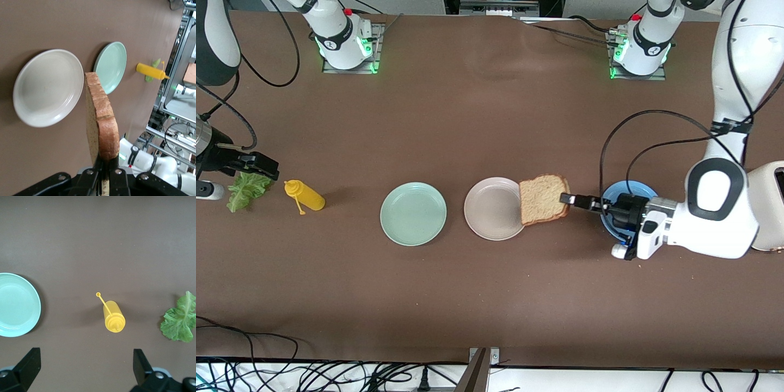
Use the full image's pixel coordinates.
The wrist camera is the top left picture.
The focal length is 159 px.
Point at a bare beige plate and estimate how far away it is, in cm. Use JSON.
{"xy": [47, 87], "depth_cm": 39.0}
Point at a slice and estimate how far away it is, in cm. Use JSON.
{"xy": [102, 122], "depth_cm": 13.7}
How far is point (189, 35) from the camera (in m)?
1.946
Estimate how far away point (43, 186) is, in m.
0.099
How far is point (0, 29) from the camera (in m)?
0.269
